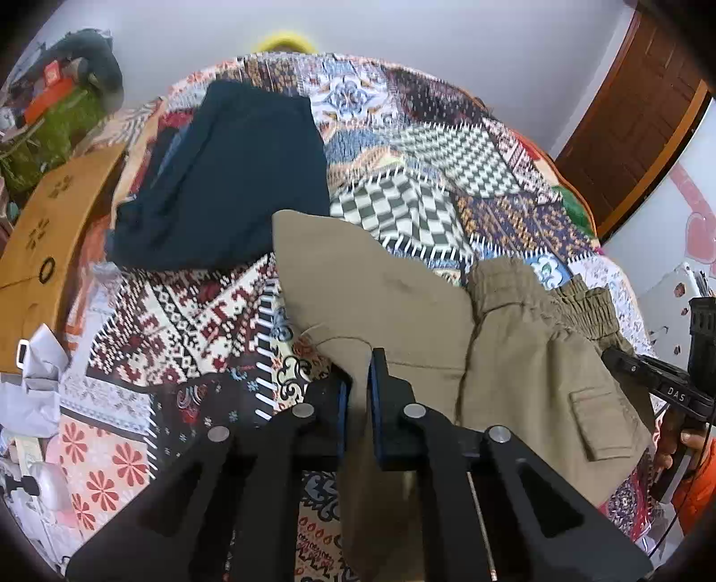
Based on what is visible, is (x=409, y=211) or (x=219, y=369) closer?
(x=219, y=369)

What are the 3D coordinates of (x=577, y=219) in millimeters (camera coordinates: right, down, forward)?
(404, -128, 378)

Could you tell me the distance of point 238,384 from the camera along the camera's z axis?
14.6 cm

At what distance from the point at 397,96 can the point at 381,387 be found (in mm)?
595

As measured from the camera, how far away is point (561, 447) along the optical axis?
11.1 cm

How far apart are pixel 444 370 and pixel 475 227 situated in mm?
215

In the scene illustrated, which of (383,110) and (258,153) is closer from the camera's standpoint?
(258,153)

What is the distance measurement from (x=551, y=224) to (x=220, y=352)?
18.88 inches

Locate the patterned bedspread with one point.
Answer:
(188, 323)

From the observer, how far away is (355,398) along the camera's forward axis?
0.10 meters

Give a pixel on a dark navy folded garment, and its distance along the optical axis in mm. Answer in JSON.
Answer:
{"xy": [224, 188], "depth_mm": 266}

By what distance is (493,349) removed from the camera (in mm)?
155

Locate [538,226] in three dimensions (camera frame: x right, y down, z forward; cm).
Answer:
(28.4, -9.8, 36.1)

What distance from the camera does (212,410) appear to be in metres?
0.14

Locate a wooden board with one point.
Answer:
[49,233]

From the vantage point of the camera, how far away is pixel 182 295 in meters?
0.26

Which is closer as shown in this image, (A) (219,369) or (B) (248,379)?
(B) (248,379)

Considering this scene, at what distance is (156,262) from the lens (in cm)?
22.3

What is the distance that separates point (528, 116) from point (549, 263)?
6.394 ft

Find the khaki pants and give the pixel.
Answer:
(394, 305)

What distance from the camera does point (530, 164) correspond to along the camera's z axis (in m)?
0.43
